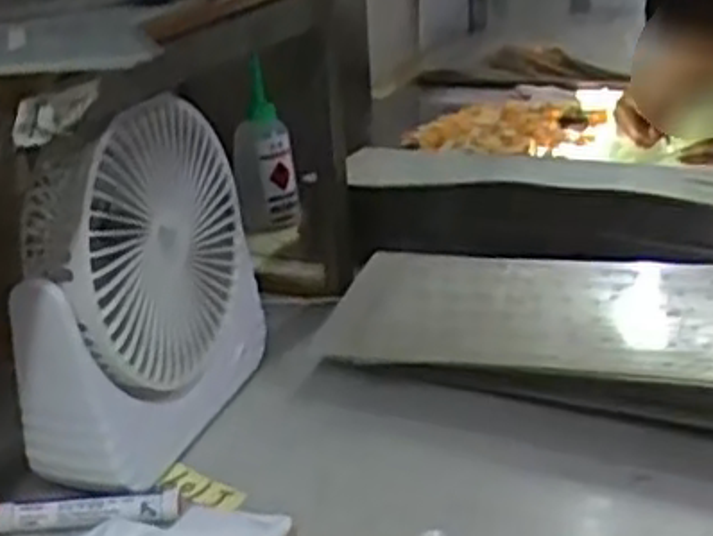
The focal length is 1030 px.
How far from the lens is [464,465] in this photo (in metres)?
0.60

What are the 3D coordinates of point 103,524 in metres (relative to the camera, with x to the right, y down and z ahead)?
(-0.133, 0.135, 0.540)

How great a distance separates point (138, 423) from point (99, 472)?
3.7cm

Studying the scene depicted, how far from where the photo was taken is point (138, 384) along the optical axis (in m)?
0.57

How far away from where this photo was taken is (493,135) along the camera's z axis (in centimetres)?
140.9

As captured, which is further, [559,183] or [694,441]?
[559,183]

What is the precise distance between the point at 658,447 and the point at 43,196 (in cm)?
36.8

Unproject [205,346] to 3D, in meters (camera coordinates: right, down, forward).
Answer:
(-0.092, 0.048, 0.628)

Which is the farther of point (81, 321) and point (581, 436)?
point (581, 436)

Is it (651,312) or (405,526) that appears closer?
(405,526)

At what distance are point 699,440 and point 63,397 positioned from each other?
0.35 metres

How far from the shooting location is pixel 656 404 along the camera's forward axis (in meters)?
0.58

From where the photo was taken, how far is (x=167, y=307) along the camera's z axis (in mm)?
587

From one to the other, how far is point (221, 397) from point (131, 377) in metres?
0.09

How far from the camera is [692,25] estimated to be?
1.21 metres

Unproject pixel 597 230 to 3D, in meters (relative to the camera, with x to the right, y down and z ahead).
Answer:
(0.186, -0.029, 0.800)

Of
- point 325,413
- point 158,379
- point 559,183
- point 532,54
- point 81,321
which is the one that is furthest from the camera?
point 532,54

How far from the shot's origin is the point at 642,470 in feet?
1.87

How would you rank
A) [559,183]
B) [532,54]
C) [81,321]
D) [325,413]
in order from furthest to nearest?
[532,54]
[559,183]
[325,413]
[81,321]

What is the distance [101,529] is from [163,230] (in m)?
0.17

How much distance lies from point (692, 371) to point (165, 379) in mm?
296

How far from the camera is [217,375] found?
0.64 meters

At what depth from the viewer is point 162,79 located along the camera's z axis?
1.850ft
